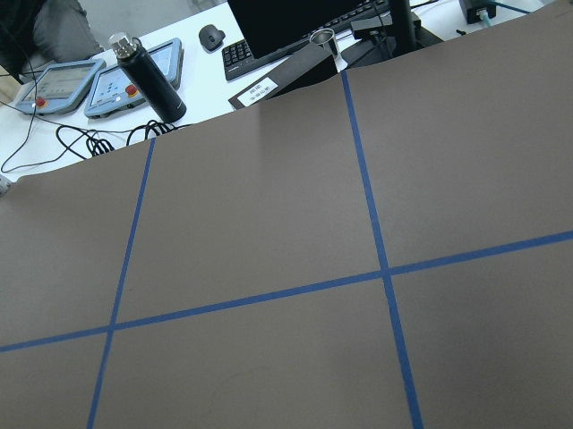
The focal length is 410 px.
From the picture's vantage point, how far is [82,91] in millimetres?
1253

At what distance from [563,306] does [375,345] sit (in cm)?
19.5

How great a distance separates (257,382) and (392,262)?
0.711 ft

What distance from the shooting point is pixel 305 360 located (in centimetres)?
47.9

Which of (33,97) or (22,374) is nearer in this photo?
(22,374)

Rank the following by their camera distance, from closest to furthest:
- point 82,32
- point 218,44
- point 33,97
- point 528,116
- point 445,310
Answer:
1. point 445,310
2. point 528,116
3. point 218,44
4. point 33,97
5. point 82,32

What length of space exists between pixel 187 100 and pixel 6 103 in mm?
849

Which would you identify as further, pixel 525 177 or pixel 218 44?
pixel 218 44

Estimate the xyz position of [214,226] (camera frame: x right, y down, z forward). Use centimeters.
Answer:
(-11.3, 2.1, 64.5)

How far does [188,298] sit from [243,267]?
0.090 metres

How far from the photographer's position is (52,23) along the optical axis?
5.199ft

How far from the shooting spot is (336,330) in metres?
0.486

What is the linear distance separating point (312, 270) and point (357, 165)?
0.177m

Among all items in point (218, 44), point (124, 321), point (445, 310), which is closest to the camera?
point (445, 310)

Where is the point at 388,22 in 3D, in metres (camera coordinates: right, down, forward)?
(0.210, -0.396, 0.857)

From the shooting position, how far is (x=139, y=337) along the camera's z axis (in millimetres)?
578

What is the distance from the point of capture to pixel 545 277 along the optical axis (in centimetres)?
43.9

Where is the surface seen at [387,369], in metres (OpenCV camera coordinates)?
(0.108, 0.169, 0.444)

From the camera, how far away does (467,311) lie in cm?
44.8

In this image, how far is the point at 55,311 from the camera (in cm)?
66.1

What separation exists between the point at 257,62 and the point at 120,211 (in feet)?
1.702

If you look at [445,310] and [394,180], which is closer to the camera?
[445,310]

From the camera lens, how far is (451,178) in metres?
0.545
